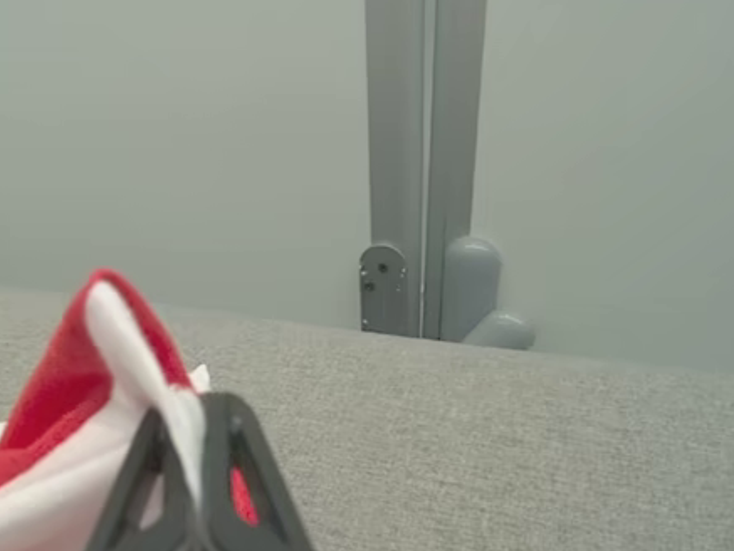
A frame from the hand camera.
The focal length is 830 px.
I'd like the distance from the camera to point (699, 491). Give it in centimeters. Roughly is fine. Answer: 27 centimeters
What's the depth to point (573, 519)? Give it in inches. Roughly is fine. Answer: 10 inches
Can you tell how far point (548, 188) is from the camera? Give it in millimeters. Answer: 609 millimeters
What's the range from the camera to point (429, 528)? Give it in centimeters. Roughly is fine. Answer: 25 centimeters
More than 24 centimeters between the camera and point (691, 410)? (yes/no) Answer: yes
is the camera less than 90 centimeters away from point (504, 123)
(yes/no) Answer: yes
